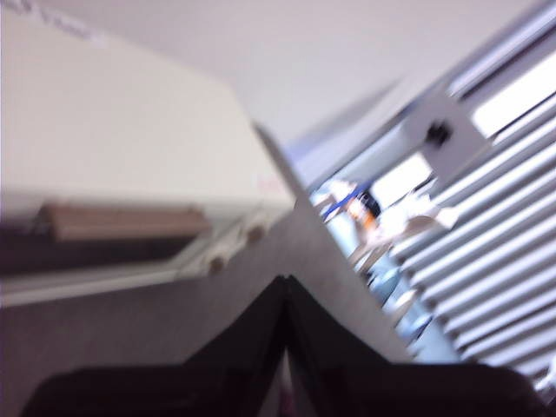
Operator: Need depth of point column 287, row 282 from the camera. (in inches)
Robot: 4.8 in
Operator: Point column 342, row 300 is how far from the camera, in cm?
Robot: 84.4 cm
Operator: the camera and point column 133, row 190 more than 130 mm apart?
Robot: yep
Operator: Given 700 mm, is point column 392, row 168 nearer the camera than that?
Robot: nope
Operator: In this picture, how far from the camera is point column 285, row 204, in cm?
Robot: 45.4 cm
